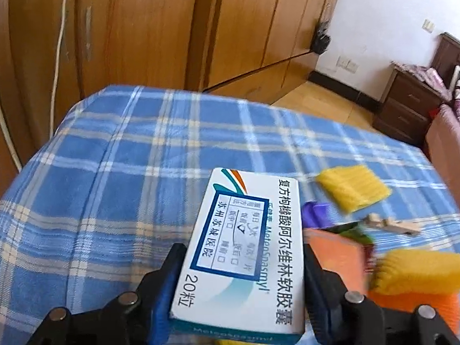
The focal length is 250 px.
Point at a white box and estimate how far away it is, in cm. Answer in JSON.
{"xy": [239, 286], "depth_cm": 8.9}
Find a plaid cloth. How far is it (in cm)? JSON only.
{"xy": [95, 213], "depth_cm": 17.7}
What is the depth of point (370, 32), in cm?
161.1
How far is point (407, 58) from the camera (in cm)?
156.1
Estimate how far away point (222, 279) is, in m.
0.090
